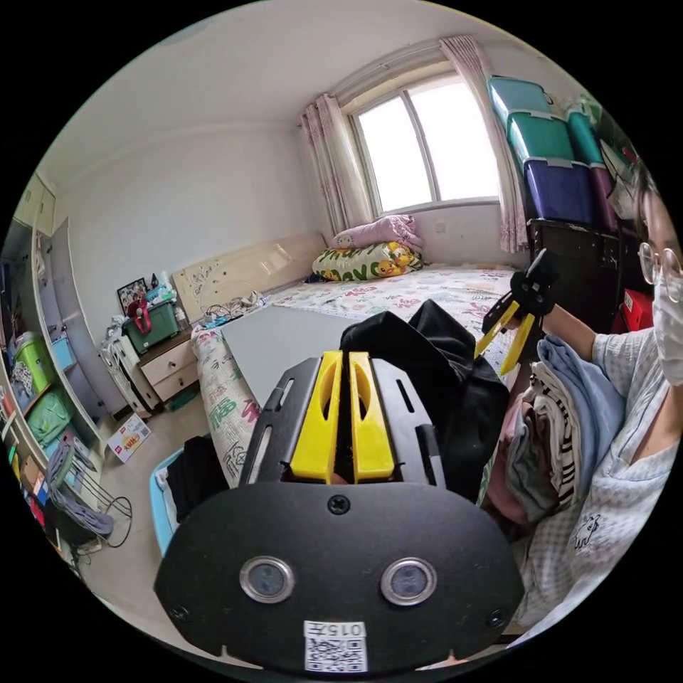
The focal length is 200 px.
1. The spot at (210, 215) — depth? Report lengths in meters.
1.969
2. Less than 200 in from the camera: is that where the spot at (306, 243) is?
Yes
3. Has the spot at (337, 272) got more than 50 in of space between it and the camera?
Yes
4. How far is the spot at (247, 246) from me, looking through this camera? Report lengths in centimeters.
243.2
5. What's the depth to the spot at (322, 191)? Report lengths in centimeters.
252.0
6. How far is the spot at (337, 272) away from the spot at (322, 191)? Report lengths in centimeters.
162.7
